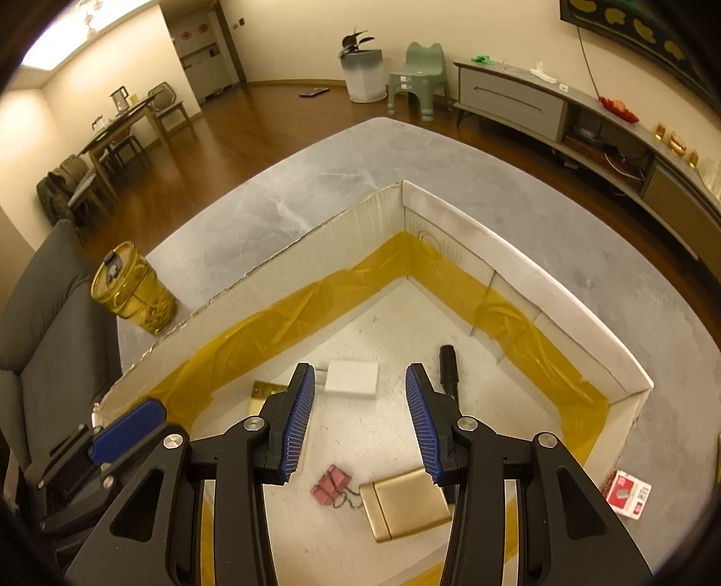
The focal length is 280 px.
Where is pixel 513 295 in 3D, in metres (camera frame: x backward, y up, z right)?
(-0.156, 0.002, 0.099)

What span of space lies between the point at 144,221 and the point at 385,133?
1.842 metres

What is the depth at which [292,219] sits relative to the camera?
14.62 inches

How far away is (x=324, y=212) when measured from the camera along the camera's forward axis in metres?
0.368

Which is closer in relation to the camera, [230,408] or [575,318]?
[575,318]

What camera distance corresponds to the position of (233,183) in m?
1.397

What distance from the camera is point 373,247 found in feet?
0.704

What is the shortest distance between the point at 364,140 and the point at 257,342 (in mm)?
445

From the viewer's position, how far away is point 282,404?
0.088 meters

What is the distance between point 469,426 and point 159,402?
0.153 m

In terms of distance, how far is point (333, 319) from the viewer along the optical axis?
0.804 ft

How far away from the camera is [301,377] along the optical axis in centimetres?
10.4

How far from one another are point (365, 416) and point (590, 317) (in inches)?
7.13

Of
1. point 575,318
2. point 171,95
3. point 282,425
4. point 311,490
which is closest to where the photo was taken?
point 282,425

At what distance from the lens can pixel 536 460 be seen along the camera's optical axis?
0.057 meters

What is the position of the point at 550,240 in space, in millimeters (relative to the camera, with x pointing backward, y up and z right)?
(-282, 74, 244)

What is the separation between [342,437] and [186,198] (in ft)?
5.999

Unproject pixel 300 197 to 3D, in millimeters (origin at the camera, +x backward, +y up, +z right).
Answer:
(-400, 155, -86)

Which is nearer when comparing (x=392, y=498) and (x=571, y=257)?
(x=392, y=498)

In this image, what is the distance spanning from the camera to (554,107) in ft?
2.529

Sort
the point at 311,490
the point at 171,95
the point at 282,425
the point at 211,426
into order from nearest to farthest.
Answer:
1. the point at 282,425
2. the point at 311,490
3. the point at 211,426
4. the point at 171,95

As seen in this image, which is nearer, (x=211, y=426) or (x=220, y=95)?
(x=211, y=426)

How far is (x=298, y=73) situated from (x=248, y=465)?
12.437ft
